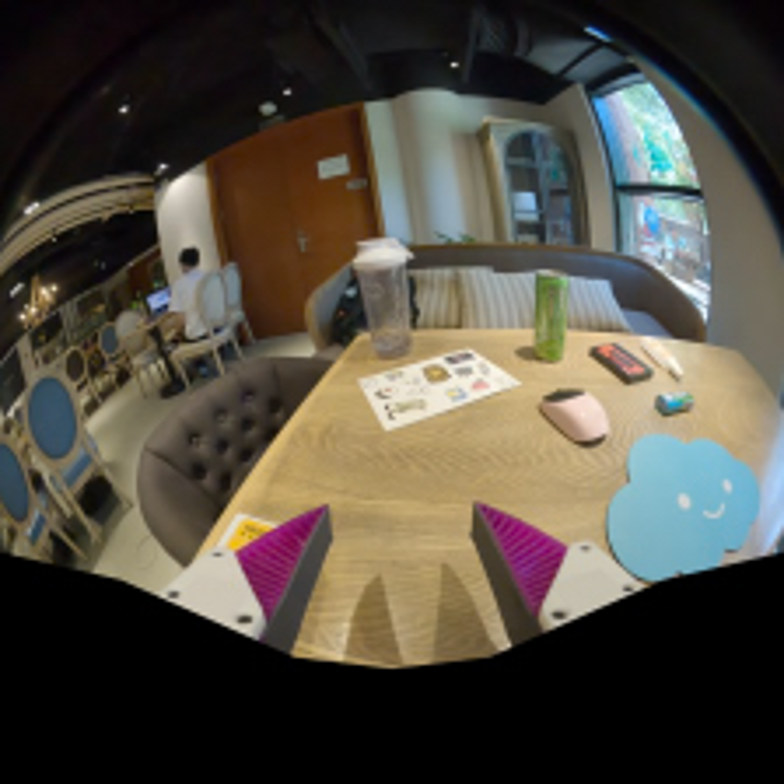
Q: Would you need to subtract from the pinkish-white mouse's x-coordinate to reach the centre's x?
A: yes
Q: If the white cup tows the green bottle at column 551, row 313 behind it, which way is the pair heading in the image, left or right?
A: left
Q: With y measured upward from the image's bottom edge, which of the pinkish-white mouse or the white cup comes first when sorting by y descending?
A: the white cup
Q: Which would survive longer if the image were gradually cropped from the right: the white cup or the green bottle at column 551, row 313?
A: the white cup
